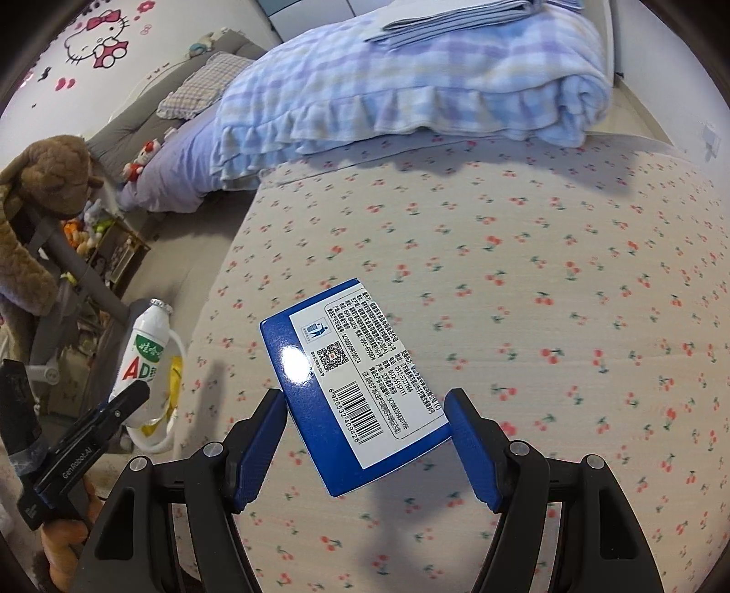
The cherry-print cloth at pixel (559, 285) would vanish from the frame earliest under a pan in which direction, left or right? Return JSON.
Answer:
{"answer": "left"}
Of the two sideways gaps around the cherry-print cloth at pixel (559, 285), is the gap to the left border the smaller one? Return JSON.
Answer:
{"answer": "no"}
To look directly at the white squeezed bottle at pixel (150, 330), should a person sharing the camera's viewpoint turn right or left? Return JSON.
Answer:
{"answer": "left"}
